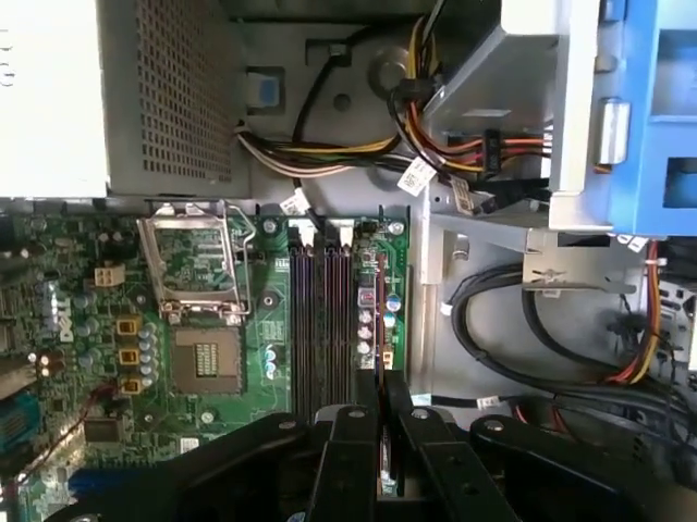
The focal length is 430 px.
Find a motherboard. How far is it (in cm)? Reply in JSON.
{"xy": [170, 326], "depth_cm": 25.3}
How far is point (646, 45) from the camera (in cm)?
8.9
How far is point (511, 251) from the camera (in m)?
0.260
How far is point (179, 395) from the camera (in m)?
0.261
